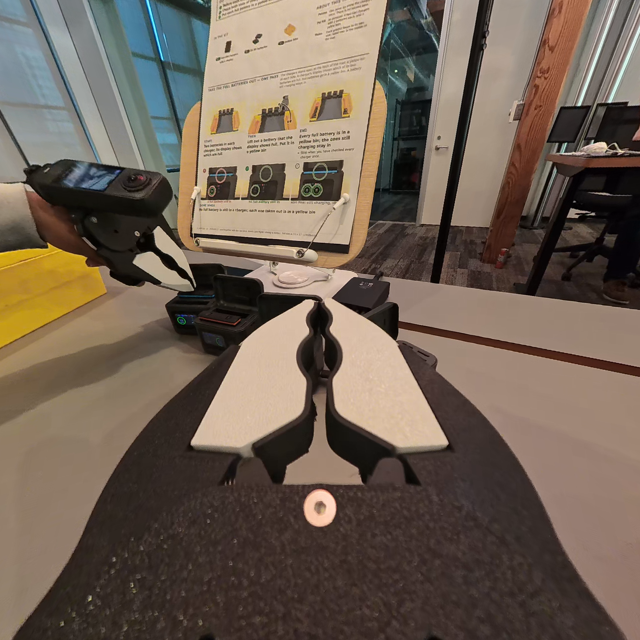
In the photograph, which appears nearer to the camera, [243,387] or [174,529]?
[174,529]

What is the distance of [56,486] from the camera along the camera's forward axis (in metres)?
0.217

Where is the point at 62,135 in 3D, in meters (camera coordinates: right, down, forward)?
(-2.995, -2.147, 3.119)

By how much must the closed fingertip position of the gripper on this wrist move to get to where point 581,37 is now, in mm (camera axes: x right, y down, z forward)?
(2525, -2713, 2446)

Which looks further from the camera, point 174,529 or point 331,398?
point 331,398

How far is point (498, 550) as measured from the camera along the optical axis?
0.044 metres

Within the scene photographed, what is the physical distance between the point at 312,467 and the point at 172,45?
5817 mm

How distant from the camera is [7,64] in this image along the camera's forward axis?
2.671 metres

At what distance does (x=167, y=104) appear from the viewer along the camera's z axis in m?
3.945

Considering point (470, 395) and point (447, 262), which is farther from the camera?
point (447, 262)

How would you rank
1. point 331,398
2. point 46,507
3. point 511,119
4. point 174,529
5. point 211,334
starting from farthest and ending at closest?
point 511,119, point 211,334, point 46,507, point 331,398, point 174,529

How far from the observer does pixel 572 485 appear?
0.199 meters

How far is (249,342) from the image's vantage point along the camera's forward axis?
0.318 ft

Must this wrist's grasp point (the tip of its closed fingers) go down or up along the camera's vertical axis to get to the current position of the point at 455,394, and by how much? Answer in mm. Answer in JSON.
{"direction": "down", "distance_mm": 30}

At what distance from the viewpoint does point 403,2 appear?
3069 millimetres

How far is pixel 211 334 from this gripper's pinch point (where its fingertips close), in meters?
0.229

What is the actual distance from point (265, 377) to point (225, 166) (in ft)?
1.448

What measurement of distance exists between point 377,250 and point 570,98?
2.539 meters

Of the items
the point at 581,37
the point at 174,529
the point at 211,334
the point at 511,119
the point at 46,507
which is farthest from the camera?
the point at 581,37

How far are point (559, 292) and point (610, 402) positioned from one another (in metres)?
2.108

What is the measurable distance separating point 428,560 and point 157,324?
0.476 m

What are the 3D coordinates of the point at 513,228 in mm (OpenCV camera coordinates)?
(1550, -737, 2155)

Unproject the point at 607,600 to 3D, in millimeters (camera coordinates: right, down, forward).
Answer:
(159, 155, 148)

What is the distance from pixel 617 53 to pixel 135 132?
17.453ft

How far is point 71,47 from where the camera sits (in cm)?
298.6

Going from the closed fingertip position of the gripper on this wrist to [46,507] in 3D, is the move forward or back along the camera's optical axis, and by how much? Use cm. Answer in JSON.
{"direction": "forward", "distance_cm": 6.0}

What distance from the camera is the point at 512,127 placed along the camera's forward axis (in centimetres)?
282.0
